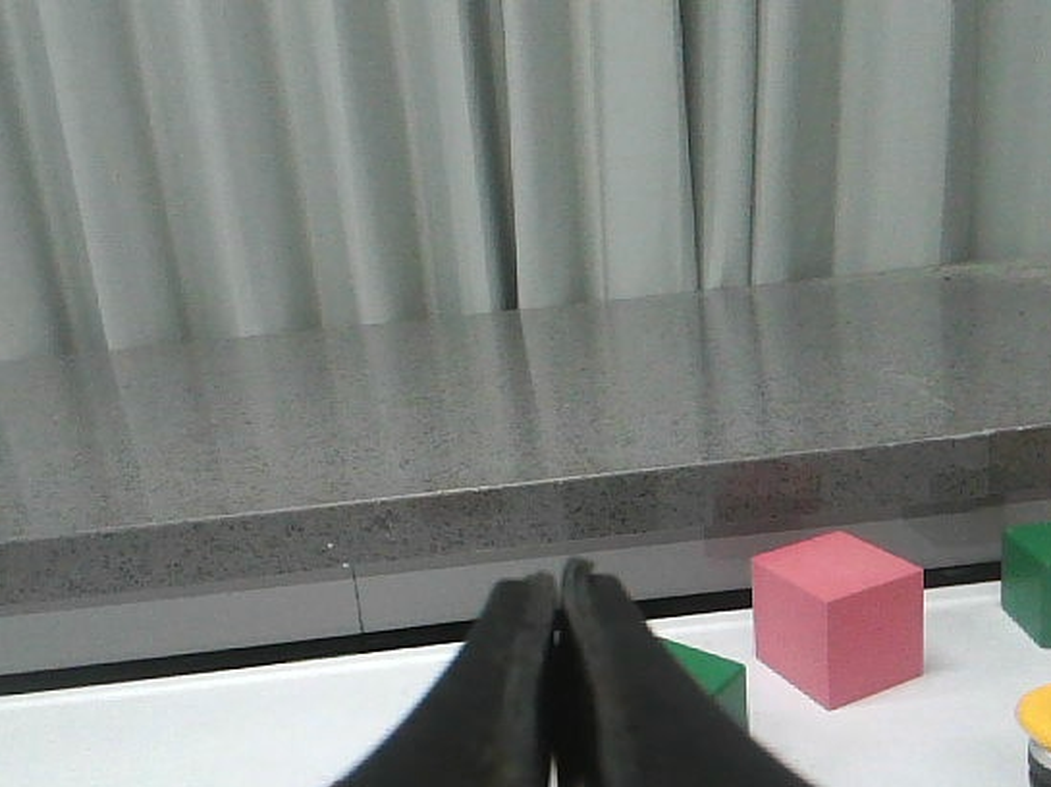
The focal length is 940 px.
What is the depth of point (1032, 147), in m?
1.16
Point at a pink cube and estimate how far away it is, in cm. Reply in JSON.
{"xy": [837, 602], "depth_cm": 45.3}
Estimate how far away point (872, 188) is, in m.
1.15
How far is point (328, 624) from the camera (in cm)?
56.8
